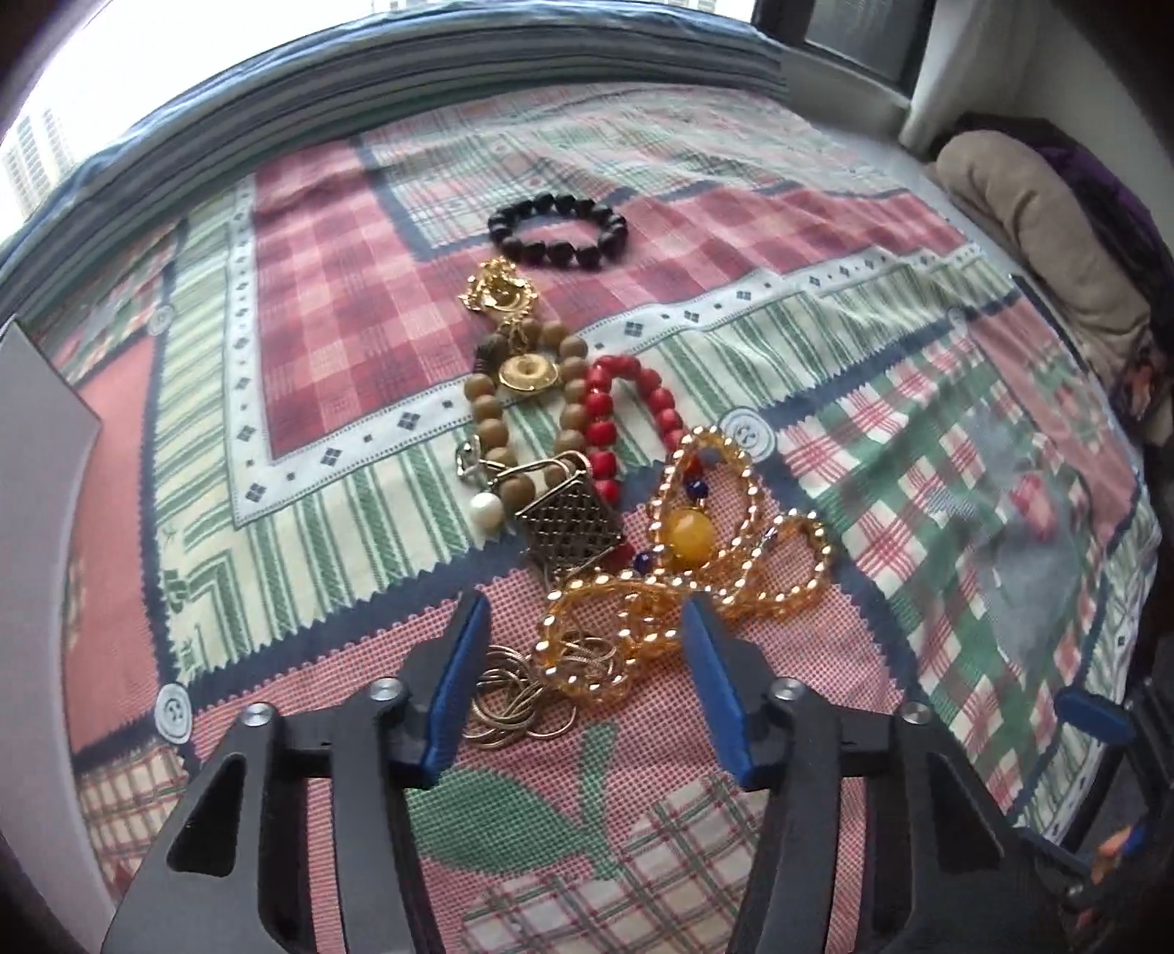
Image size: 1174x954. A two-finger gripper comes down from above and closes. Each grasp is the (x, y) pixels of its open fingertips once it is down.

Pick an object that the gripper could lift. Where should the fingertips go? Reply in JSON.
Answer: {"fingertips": [[475, 229], [638, 232]]}

